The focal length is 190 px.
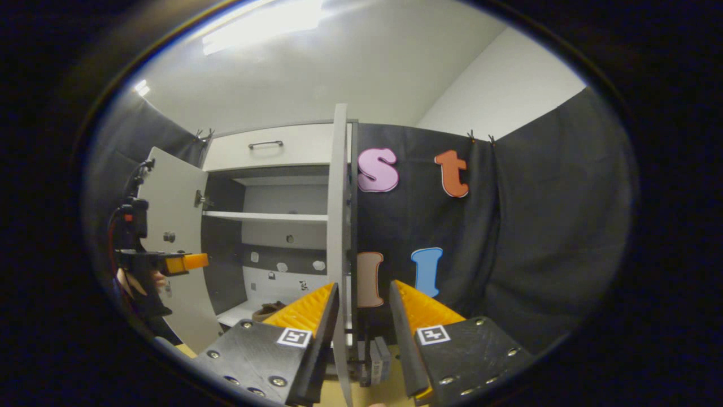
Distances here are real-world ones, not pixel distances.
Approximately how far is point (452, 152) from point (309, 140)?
70.0cm

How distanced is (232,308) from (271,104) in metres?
2.217

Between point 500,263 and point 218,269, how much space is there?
4.054ft

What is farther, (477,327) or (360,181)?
(360,181)

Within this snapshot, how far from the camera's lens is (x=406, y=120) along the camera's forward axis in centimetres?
211.2

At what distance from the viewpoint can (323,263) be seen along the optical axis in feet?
2.269

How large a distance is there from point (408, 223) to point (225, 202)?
2.462ft

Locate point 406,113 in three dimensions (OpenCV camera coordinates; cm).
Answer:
(54.7, -135.8, 197.2)

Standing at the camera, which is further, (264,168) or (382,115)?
(382,115)

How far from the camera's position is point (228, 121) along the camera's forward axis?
1648 millimetres

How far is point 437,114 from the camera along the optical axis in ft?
5.416

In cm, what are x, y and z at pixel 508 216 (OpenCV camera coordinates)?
(72.3, 4.7, 69.2)

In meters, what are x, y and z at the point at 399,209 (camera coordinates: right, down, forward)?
(0.149, 0.007, 0.731)

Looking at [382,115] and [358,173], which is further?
[382,115]

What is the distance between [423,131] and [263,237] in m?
0.969

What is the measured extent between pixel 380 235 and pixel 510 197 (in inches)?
27.63

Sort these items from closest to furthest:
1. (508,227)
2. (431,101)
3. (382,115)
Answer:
1. (508,227)
2. (431,101)
3. (382,115)

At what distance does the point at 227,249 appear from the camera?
577mm

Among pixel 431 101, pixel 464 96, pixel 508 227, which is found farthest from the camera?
pixel 431 101

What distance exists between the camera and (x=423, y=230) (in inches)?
28.35

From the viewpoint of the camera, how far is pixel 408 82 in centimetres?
142.0

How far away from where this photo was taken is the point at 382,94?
64.51 inches

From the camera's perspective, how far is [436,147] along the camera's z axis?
0.813m
